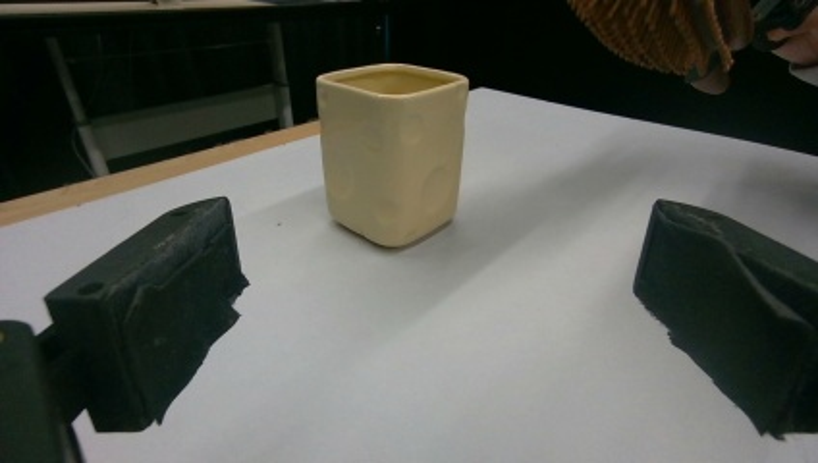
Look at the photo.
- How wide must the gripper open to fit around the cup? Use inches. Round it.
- 4 inches
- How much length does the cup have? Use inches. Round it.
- 5 inches
